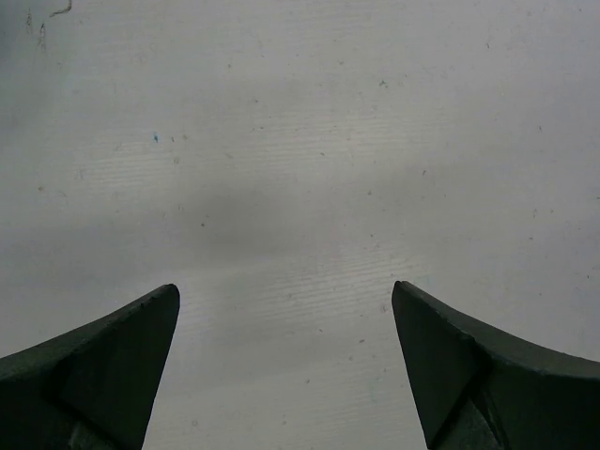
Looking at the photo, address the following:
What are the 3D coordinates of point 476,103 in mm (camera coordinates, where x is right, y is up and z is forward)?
(131, 90, 268)

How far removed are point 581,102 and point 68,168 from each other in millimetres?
376

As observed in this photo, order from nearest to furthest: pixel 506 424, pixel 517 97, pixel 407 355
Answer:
1. pixel 506 424
2. pixel 407 355
3. pixel 517 97

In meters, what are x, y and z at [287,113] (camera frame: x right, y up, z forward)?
(-0.008, 0.076, 0.249)

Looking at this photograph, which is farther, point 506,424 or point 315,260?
point 315,260

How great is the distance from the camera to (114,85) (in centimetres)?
23.1

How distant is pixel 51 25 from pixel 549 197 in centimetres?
36.9

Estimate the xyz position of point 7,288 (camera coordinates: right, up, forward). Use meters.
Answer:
(-0.187, -0.041, 0.235)

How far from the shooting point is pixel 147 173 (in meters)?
0.240

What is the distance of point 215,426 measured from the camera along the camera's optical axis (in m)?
0.265

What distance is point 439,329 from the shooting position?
100mm

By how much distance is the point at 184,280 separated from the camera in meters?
0.250

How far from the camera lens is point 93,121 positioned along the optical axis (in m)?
0.232

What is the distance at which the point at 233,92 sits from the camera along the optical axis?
242mm

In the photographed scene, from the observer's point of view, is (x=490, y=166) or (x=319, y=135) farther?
(x=490, y=166)

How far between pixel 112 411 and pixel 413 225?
0.741 feet

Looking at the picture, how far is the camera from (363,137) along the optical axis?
258mm

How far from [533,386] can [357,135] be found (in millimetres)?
217

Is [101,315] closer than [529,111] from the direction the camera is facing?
Yes

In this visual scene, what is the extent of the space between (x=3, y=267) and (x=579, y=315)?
1.424 feet

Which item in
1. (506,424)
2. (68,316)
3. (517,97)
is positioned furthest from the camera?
(517,97)

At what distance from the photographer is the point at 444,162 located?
10.60 inches

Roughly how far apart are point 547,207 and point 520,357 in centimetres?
26.6
